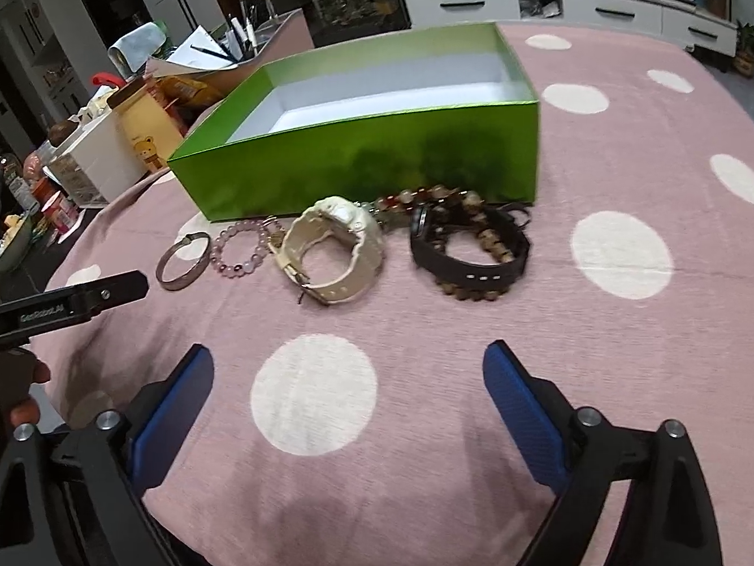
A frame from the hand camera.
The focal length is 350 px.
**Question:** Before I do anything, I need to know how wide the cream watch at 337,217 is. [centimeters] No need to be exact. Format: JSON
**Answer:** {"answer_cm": 6}

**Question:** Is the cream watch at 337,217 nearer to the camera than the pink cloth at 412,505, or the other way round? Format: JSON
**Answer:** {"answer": "pink cloth"}

